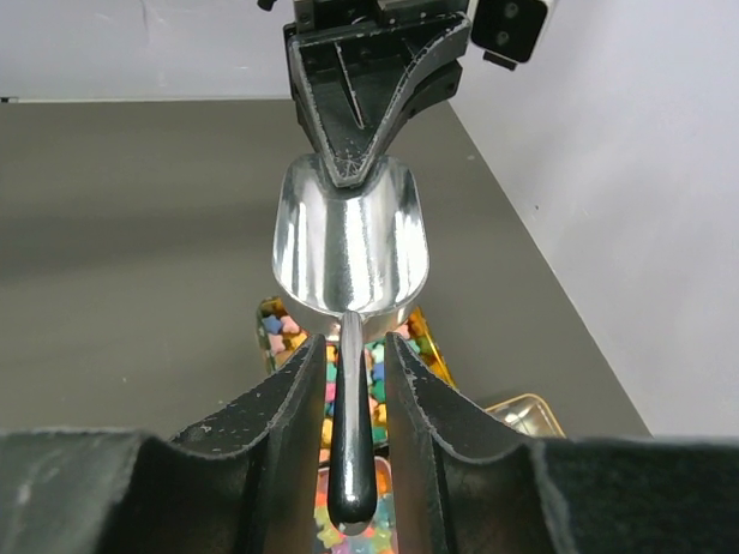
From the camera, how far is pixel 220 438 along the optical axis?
0.232ft

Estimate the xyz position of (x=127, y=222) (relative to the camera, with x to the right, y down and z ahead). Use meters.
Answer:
(-0.281, -0.063, 0.542)

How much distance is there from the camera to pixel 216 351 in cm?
48.4

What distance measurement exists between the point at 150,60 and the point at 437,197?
0.46 meters

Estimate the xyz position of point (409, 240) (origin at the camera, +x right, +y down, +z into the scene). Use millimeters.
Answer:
(16, -14, 187)

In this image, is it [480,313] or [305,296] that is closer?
[305,296]

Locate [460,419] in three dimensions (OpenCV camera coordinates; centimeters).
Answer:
(1.6, 2.5, 8.3)

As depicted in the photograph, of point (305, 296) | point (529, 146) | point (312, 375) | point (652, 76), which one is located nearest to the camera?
point (312, 375)

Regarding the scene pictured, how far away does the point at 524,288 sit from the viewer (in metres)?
0.65

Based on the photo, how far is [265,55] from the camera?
2.405 ft

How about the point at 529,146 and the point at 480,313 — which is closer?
the point at 480,313

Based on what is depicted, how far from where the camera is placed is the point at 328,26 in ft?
0.83

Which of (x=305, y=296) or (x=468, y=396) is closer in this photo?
(x=305, y=296)

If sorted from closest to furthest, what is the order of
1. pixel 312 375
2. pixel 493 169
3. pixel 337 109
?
pixel 312 375 < pixel 337 109 < pixel 493 169

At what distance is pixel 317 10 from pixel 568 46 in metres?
0.49

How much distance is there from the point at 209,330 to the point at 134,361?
0.08m

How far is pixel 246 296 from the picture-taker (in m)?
0.53

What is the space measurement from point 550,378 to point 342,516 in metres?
0.53

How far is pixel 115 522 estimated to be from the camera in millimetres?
30

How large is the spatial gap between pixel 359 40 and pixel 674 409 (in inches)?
21.50

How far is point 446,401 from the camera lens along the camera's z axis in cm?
9.2

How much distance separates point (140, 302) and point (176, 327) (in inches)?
1.91

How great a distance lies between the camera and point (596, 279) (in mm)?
619
